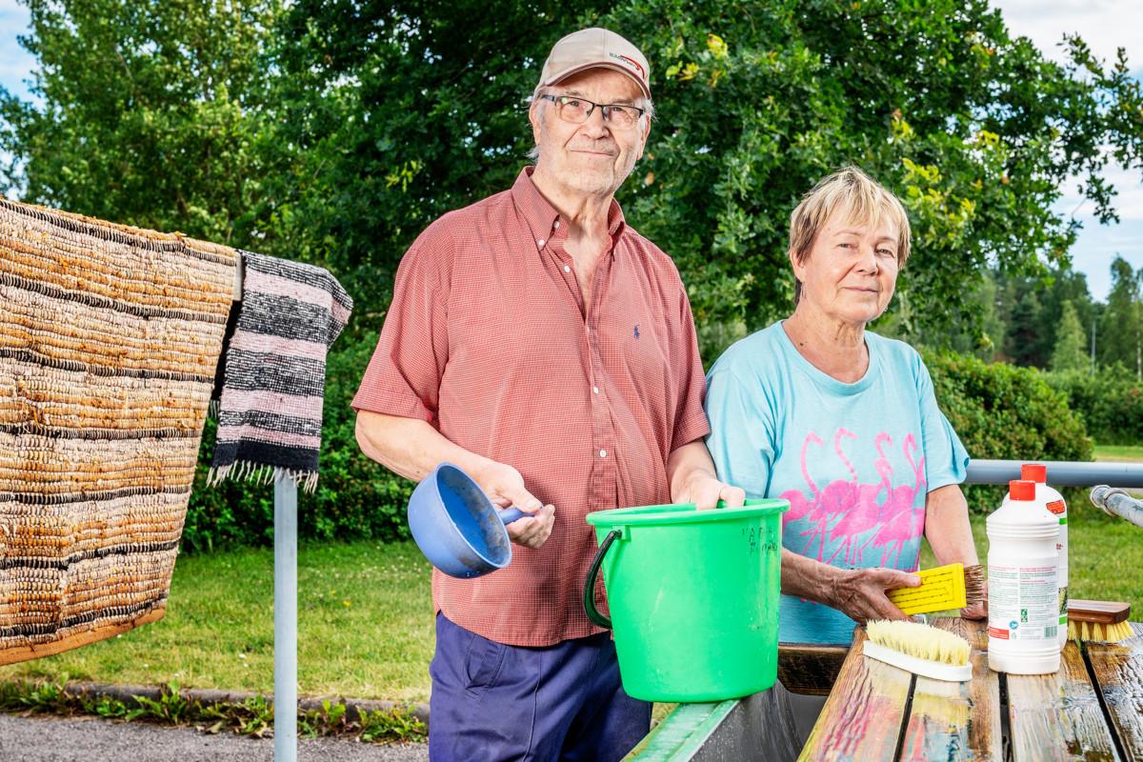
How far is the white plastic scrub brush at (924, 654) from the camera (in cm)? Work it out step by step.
Opposite edges: (863, 641), (972, 668)
Real size across the line of sight ~ 17.5 cm
Size in pixels = sqrt((972 - 863)**2 + (668 - 641)**2) = 112 px
Focal length ~ 1100 px
Distance = focal length * real size / size in pixels = 1100 * 17.5 / 112 = 171.9 cm
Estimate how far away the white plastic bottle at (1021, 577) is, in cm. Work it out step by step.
Opposite edges: (1022, 479), (1024, 675)
Real size across the line of sight ~ 29.9 cm
Size in pixels = sqrt((1024 - 1022)**2 + (675 - 479)**2) = 196 px
Distance = focal length * real size / size in pixels = 1100 * 29.9 / 196 = 167.8 cm
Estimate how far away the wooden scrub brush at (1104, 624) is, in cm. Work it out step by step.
Opposite edges: (1067, 625), (1132, 629)
Real size across the line of sight ~ 11.5 cm
Size in pixels = sqrt((1132 - 1067)**2 + (629 - 625)**2) = 65 px
Distance = focal length * real size / size in pixels = 1100 * 11.5 / 65 = 194.6 cm
